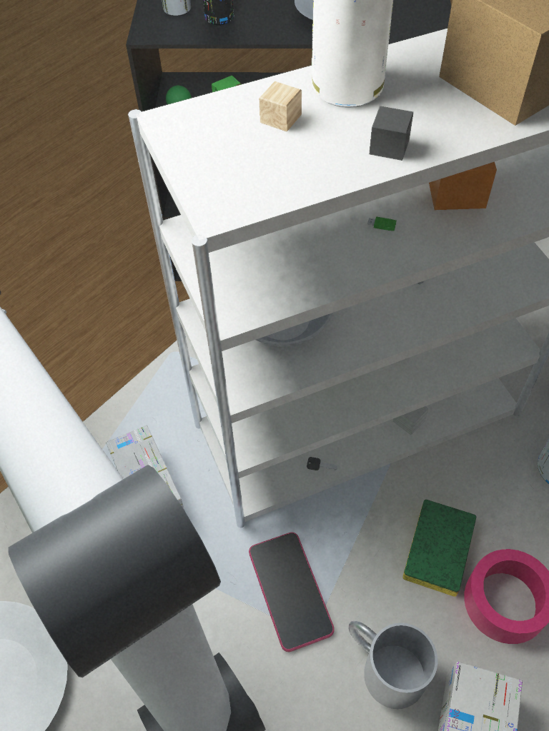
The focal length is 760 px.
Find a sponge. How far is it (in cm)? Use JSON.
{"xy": [439, 547], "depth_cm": 99.7}
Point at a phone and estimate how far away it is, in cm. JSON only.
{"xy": [291, 592], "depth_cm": 98.4}
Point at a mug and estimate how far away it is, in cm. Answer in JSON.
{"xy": [397, 662], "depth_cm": 93.5}
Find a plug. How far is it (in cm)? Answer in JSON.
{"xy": [382, 223], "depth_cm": 77.8}
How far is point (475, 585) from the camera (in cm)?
94.4
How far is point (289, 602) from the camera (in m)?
0.98
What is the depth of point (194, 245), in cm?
58.8
